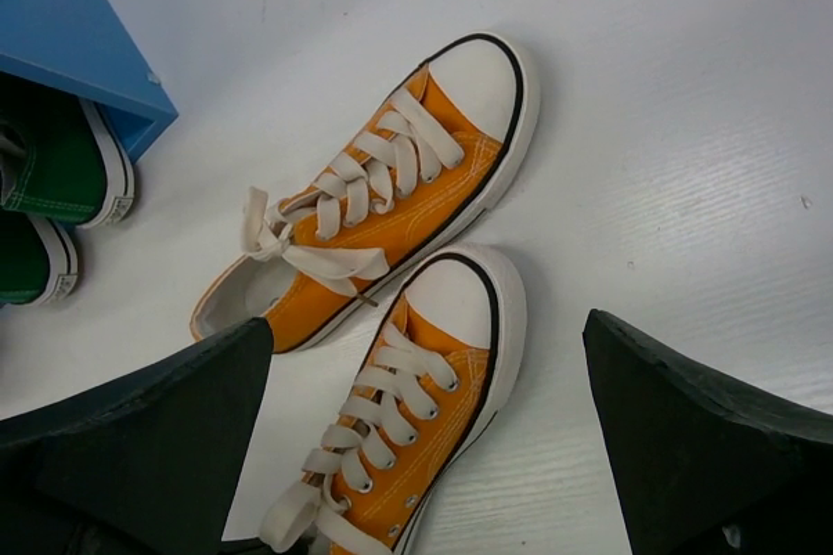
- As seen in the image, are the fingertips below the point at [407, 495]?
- Nope.
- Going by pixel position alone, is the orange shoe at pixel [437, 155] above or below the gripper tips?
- The orange shoe at pixel [437, 155] appears above the gripper tips in the picture.
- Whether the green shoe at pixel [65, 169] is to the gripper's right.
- Nope
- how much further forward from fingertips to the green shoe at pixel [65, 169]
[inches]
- Roughly 8.2 in ahead of the tips.
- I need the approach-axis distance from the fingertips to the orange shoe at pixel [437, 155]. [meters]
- 0.146 m along the approach axis.
